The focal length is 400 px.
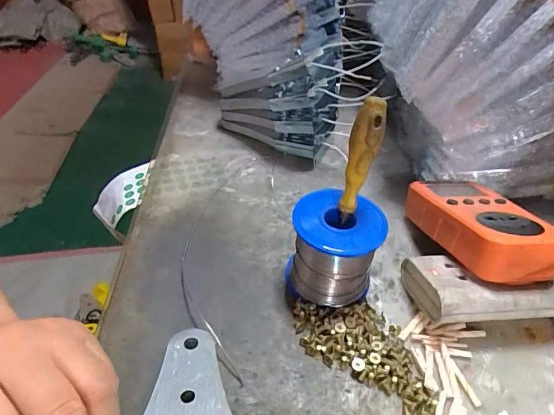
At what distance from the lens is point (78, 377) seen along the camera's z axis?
17.5 cm

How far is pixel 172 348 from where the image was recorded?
0.255 meters

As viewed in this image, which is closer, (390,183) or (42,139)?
(390,183)

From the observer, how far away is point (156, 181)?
0.392 metres

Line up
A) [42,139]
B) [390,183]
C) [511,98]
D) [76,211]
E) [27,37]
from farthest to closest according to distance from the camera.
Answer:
[27,37] → [42,139] → [76,211] → [390,183] → [511,98]

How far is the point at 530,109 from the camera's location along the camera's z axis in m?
0.344

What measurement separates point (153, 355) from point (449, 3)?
1.118 ft

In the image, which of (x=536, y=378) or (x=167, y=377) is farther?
(x=536, y=378)

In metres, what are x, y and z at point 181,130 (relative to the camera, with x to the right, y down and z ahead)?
(-0.112, -0.090, 0.468)

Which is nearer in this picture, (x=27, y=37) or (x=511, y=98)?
(x=511, y=98)

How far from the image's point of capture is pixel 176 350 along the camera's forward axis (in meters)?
0.253

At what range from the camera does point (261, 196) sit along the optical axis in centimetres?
38.8

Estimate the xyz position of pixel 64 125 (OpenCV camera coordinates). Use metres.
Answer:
(-0.957, -0.371, 1.803)

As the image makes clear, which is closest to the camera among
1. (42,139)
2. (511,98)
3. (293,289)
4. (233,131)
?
(293,289)

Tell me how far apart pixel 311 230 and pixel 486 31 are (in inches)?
8.51

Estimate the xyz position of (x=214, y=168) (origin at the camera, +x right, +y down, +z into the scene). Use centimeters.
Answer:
(-6.5, -4.1, 41.7)

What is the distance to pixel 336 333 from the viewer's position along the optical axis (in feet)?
0.894

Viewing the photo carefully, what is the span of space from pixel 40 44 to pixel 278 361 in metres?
2.716

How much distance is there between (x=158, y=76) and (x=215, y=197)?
6.961ft

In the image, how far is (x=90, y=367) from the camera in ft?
0.593

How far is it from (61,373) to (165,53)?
2.204 m

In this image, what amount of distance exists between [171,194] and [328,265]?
0.182m

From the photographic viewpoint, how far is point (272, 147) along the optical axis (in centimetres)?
43.8
